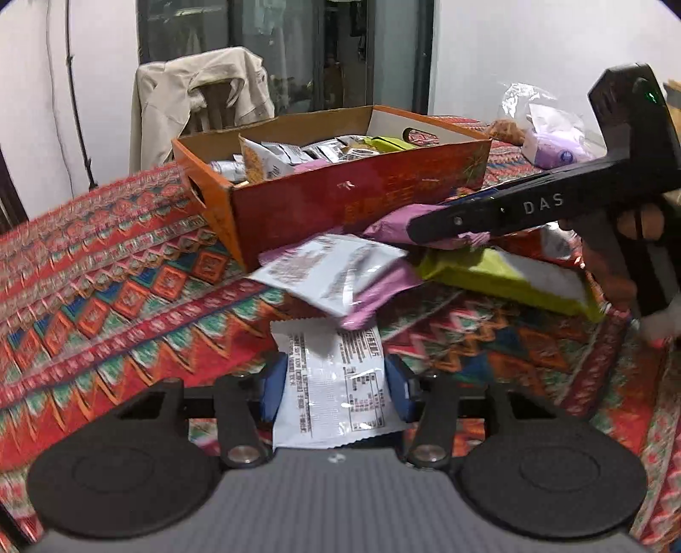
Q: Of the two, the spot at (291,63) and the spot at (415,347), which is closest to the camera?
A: The spot at (415,347).
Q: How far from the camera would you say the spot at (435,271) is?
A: 206 mm.
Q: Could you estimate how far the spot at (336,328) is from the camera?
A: 162 mm.
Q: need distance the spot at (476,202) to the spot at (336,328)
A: 100 mm.
